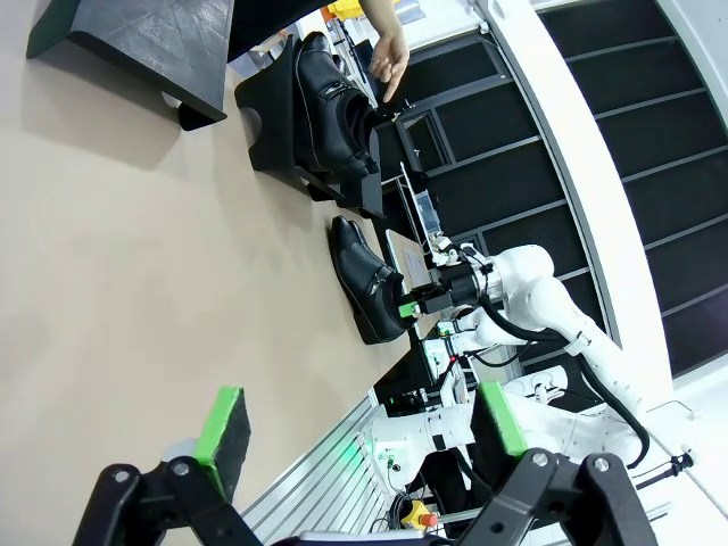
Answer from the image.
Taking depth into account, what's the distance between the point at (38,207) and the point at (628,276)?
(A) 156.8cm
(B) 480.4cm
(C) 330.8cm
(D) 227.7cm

B

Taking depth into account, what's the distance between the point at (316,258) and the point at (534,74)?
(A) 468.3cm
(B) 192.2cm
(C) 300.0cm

A

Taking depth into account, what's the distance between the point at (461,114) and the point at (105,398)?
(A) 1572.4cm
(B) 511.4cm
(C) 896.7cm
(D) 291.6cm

B

